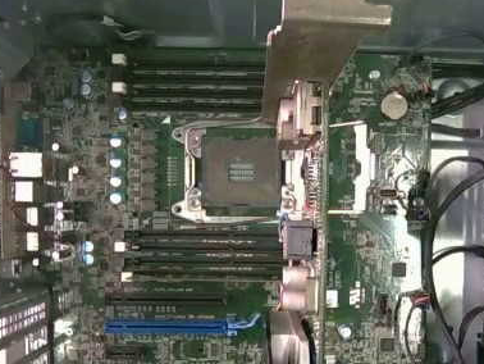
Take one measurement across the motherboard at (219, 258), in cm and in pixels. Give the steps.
True span ~ 29.4 cm
Opposite edges: (26, 258), (420, 258)
Apparent span = 420 - 26 = 394 px
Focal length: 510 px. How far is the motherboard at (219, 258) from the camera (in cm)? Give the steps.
Depth = focal length * true span / apparent span = 510 * 29.4 / 394 = 38.1 cm
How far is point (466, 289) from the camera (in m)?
0.399
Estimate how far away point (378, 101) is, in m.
0.376
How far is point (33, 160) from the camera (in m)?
0.344
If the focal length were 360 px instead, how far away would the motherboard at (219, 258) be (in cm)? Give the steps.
Depth = focal length * true span / apparent span = 360 * 29.4 / 394 = 26.9 cm
